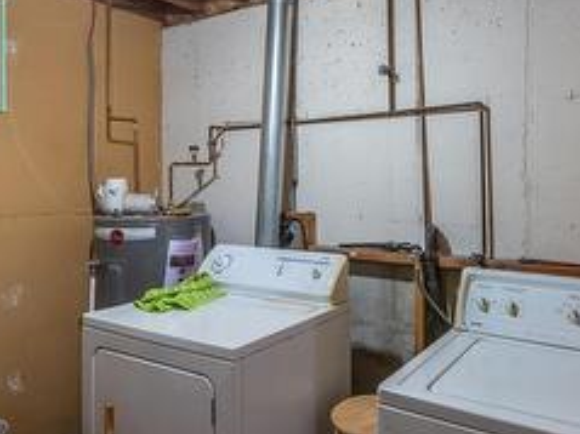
The distance between the lens and point (x=127, y=236) is 2.19 meters.
The range from the camera to the white washer lid at (x=571, y=406) is 1.19 meters.
Along the optical axis, the vertical metal pipe at (x=275, y=110) is offset behind the green cloth at (x=180, y=294) by 0.37 meters.
Point (x=129, y=231) is at a depth of 2.20 meters.
From the lens, point (x=433, y=42) is about 2.02 meters away.
